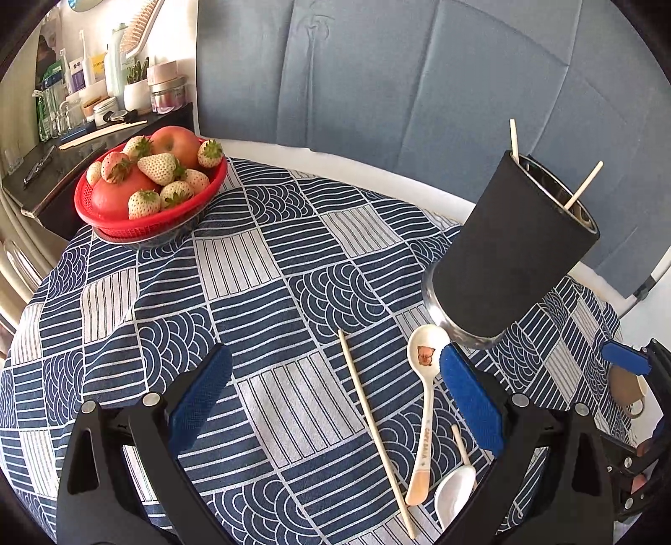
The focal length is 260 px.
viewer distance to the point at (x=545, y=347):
0.238 m
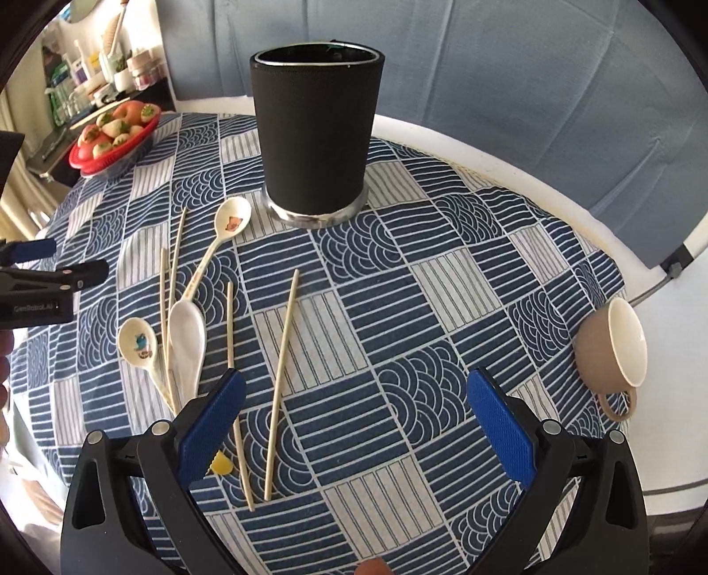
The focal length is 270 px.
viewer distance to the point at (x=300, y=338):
0.214 m
